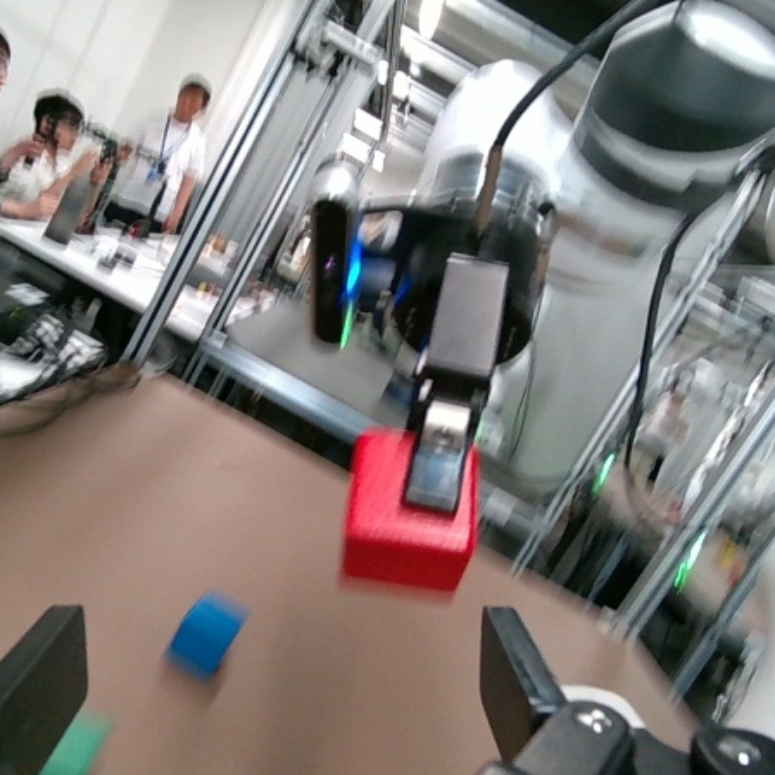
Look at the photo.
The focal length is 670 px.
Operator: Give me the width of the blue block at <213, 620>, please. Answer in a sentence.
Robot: The width across the blue block at <213, 620> works out to 2.0 inches.
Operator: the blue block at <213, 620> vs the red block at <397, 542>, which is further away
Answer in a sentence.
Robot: Comparing the blue block at <213, 620> with the red block at <397, 542>, the object at greater depth is the blue block.
